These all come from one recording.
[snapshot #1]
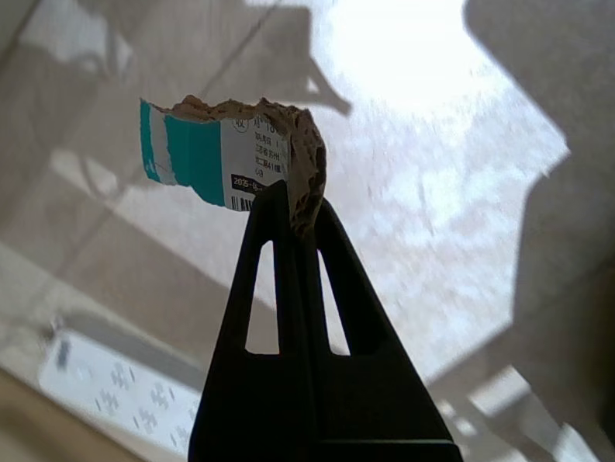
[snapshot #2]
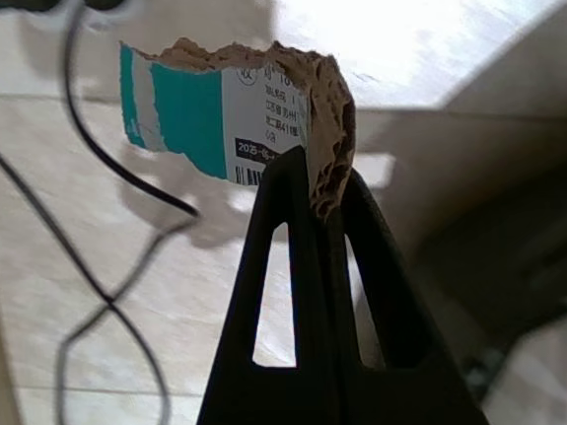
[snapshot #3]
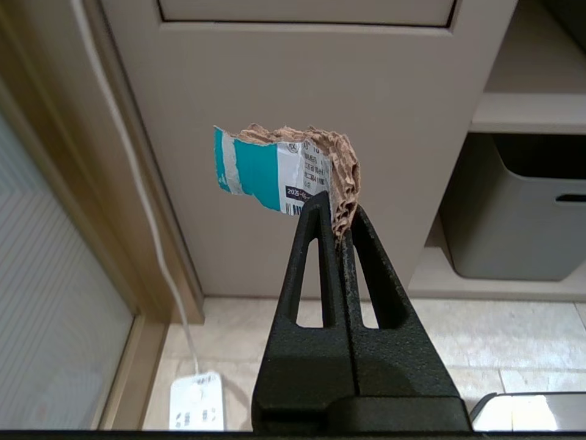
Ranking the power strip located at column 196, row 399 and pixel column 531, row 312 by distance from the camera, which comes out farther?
Probably pixel column 531, row 312.
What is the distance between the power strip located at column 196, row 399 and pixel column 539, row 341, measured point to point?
66.3 cm
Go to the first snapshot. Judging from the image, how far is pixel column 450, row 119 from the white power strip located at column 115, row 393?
approx 39.3 cm
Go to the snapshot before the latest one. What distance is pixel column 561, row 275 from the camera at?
35.4 cm.
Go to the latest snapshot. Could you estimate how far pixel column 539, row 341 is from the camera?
Approximately 76.7 cm.
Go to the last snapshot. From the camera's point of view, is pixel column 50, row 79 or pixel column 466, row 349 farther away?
Pixel column 466, row 349.
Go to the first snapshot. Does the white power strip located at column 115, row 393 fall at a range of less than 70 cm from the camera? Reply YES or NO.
YES
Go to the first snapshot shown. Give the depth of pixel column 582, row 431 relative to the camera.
It's 52.9 cm away.
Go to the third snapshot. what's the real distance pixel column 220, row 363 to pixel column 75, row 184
About 43.4 cm apart.
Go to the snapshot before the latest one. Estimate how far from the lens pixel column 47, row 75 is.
51.3 cm or so.
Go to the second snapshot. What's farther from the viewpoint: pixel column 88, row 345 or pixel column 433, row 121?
The farther one is pixel column 88, row 345.
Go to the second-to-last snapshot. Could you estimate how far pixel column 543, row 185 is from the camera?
The depth is 51.8 cm.
